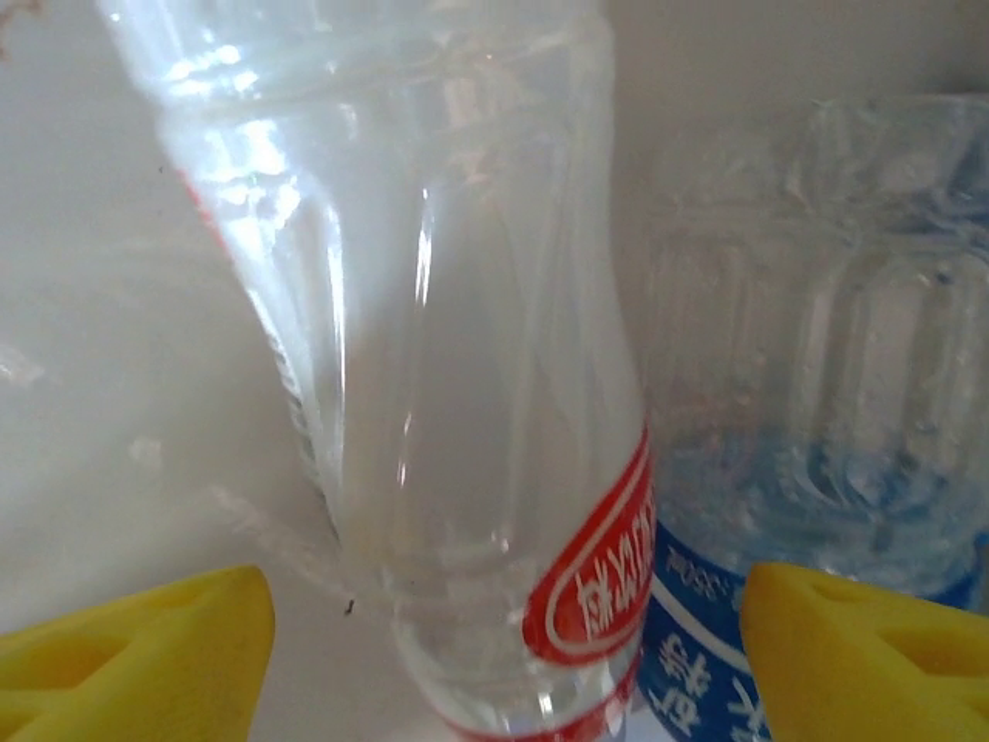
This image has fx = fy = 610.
### As seen by the hand camera, should the hand move up or down to line up on the bottle near 519,524?
up

### The distance from the gripper fingertips to the red-edged label near 584,609 is what?
12 mm

### Estimate how far the bottle near 519,524 sits to the left or right of the gripper tips.
right by 2 mm

